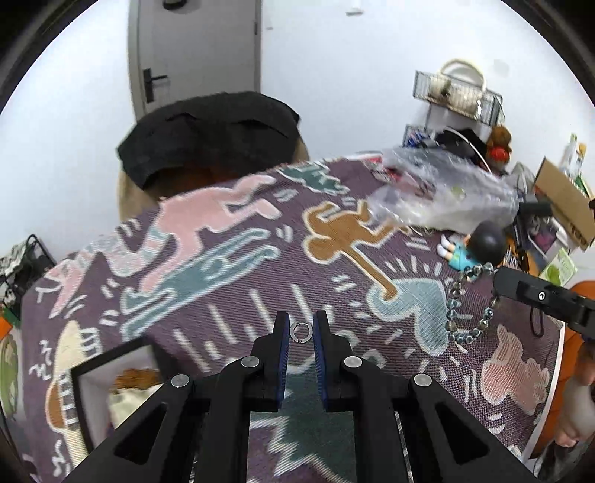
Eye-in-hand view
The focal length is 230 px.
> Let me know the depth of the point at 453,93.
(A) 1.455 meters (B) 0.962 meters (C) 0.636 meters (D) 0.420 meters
D
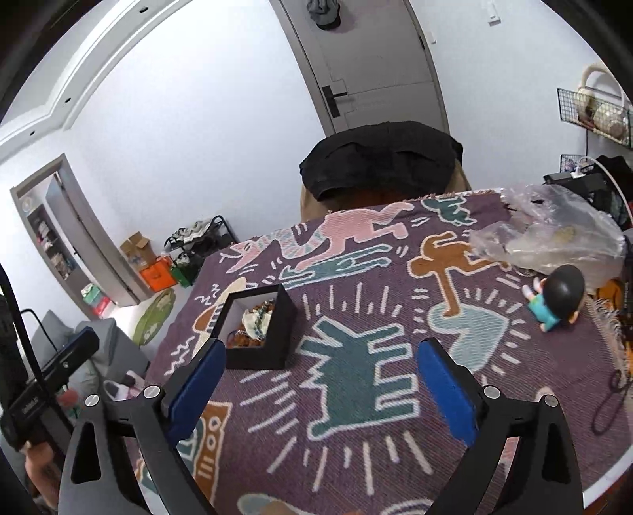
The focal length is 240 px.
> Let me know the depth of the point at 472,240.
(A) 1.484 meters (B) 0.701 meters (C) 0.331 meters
C
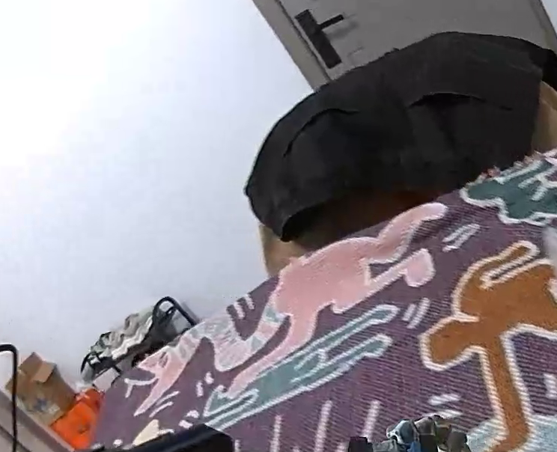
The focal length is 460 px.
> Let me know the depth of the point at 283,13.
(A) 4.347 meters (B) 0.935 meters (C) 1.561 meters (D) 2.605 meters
C
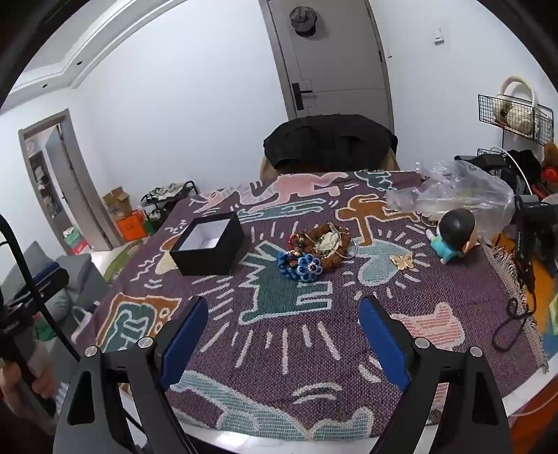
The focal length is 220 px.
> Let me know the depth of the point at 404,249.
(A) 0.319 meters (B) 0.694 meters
A
